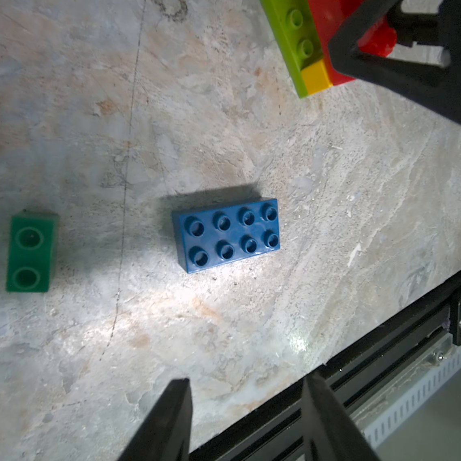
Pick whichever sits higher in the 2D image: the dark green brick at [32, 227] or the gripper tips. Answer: In the 2D image, the dark green brick at [32, 227] appears higher than the gripper tips.
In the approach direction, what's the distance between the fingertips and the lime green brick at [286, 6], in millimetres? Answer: Something like 139 mm.
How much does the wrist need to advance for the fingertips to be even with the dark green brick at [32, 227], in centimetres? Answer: 4.0 cm.
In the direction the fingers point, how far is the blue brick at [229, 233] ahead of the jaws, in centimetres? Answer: Approx. 8.1 cm.
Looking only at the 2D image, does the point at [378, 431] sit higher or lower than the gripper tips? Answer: The point at [378, 431] is lower in the 2D image.
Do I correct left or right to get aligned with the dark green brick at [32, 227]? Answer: Left, judging by the image.
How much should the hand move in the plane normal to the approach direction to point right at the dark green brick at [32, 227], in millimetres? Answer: It's 88 mm left and 40 mm up.
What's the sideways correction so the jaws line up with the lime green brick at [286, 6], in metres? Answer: From here, 0.024 m right.
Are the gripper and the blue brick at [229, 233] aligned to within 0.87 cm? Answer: No
